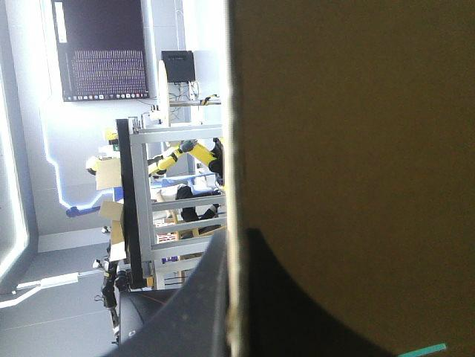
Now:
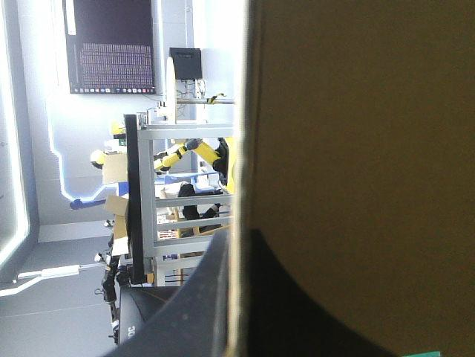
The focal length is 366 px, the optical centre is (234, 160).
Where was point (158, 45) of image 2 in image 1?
[150, 49]
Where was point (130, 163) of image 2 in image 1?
[123, 168]
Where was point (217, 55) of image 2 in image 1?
[209, 56]
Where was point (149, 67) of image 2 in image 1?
[142, 71]
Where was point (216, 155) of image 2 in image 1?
[212, 155]
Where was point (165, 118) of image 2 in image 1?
[160, 122]
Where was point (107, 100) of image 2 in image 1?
[101, 107]
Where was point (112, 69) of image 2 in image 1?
[105, 75]
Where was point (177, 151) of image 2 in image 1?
[172, 154]
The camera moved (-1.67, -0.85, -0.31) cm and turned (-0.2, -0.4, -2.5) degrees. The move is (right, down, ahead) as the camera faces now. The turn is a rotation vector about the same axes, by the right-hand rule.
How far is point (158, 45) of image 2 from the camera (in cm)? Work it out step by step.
In image 1: (150, 49)
Lens distortion: small
Corrected for the turn = (150, 49) rotated by (0.2, 0.4, 2.5) degrees = (158, 44)
Parallax in y = 44 - 45 = -1 px, too small to triangulate
Depth ~ 527.1 cm
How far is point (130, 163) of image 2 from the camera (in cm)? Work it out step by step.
In image 1: (123, 168)
Lens distortion: small
Corrected for the turn = (123, 168) rotated by (0.2, 0.4, 2.5) degrees = (126, 162)
Parallax in x = 126 - 130 = -4 px, too small to triangulate
Depth ~ 172.3 cm
